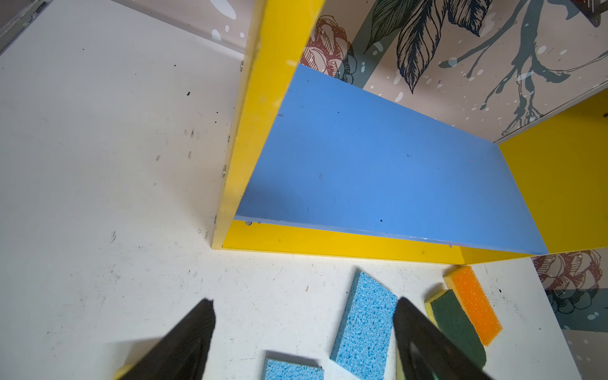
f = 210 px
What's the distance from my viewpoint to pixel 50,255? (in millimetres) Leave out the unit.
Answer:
222
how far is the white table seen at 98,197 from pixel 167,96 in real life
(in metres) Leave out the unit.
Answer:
0.172
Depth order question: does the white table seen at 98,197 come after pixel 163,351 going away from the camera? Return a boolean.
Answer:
True
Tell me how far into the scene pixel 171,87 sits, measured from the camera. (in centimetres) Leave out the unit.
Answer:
35.2
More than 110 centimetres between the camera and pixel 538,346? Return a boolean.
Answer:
False
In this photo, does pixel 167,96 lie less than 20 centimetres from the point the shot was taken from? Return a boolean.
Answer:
False
